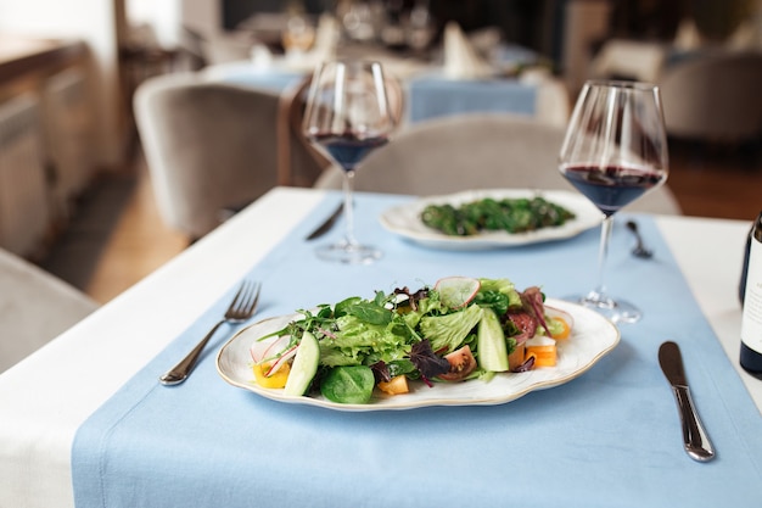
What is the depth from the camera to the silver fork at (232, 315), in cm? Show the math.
Edge pixels: (261, 283), (172, 385)
Physical size across the line of sight ~ 14.8 cm
Size in pixels = sqrt((261 - 172)**2 + (385 - 283)**2) = 135 px
Focal length ~ 810 px
Distance from the camera = focal length * physical size / size in pixels = 810 * 14.8 / 135 = 88.8 cm
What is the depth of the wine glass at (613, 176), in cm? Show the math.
Edge pixels: (613, 80), (613, 321)
Physical size across the line of sight ~ 27.9 cm
Size in pixels = 321 - 80 = 241 px
Distance from the camera = focal length * physical size / size in pixels = 810 * 27.9 / 241 = 93.8 cm
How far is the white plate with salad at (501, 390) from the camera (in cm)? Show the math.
Edge pixels: (216, 365), (619, 342)
Physical size across the line of sight ~ 35.2 cm
Size in pixels = sqrt((619 - 216)**2 + (365 - 342)**2) = 404 px
Distance from the camera = focal length * physical size / size in pixels = 810 * 35.2 / 404 = 70.6 cm
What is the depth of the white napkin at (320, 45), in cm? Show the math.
Edge pixels: (288, 66), (336, 18)
Physical size across the line of sight ~ 35.1 cm
Size in pixels = sqrt((336 - 288)**2 + (66 - 18)**2) = 68 px
Distance from the camera = focal length * physical size / size in pixels = 810 * 35.1 / 68 = 418.1 cm
